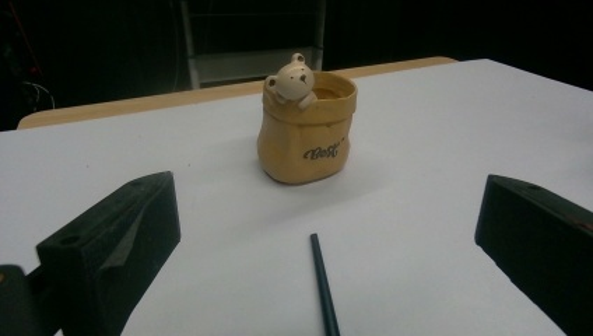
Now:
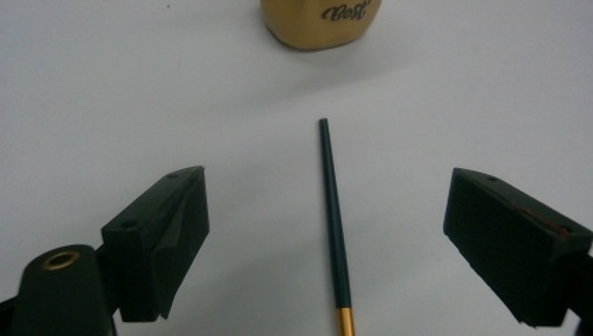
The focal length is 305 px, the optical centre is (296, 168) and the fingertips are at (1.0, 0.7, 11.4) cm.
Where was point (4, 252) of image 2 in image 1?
out of view
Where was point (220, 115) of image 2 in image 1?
[223, 239]
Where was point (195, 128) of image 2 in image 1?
[200, 250]
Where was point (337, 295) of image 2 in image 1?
out of view
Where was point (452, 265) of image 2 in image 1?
out of view
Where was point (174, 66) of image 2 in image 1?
[188, 205]
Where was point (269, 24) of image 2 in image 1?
[265, 168]
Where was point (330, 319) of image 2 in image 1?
out of view
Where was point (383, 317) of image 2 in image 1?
out of view
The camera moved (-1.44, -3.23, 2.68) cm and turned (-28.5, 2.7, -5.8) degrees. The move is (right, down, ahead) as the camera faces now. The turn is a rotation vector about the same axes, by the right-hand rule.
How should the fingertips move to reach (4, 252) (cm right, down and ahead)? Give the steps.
In image 1: out of view, so can't triangulate
Depth ≈ 13.4 cm
Right of the camera ≈ -13.0 cm
Down from the camera ≈ 3.7 cm
Offset = (right, down, depth) − fingertips = (-13.0, 3.7, 13.4) − (1.0, 0.7, 11.4) = (-14.0, 3.0, 2.0) cm
Would the fingertips close on that exact spot? no
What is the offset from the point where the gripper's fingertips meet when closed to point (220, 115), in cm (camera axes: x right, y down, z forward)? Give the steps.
In image 1: (223, 239)
Lens distortion: small
With the camera's turn undone = (223, 239) rotated by (28.5, -2.7, 5.8) degrees = (207, 75)
Disparity in y = 75 − 115 = -40 px
Pixels from centre = 75 − 168 = -93 px
Depth = (focal length × move down − pixels from centre × move ahead) ÷ disparity = (305 × (-3.23) − (-93) × 2.68) ÷ (-40) = (-985.15 − (-249.24)) ÷ (-40) = -735.91 ÷ (-40) = 18.4 cm
Right of the camera = (x − centre x) × depth ÷ focal length = (220 − 296) × 18.4 ÷ 305 = -4.6 cm
Down from the camera = (y − centre y) × depth ÷ focal length = (115 − 168) × 18.4 ÷ 305 = -3.2 cm
Offset = (right, down, depth) − fingertips = (-4.6, -3.2, 18.4) − (1.0, 0.7, 11.4) = (-5.6, -3.9, 7.0) cm
Would the fingertips close on that exact spot? no
